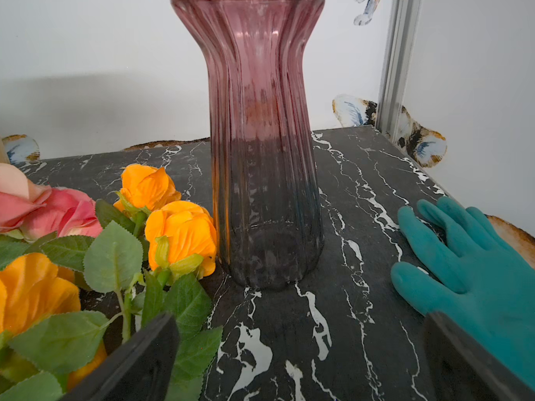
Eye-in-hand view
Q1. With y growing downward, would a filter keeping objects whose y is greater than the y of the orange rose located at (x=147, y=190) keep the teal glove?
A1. yes

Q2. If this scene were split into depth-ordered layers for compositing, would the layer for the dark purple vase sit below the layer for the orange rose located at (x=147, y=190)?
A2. no

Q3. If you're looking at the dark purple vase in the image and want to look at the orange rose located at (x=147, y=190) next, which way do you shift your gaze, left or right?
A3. left

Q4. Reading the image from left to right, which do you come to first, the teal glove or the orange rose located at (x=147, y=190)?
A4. the orange rose

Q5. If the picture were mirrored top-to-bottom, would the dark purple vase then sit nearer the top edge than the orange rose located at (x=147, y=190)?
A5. no

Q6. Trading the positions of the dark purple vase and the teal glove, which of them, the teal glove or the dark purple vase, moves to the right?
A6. the dark purple vase

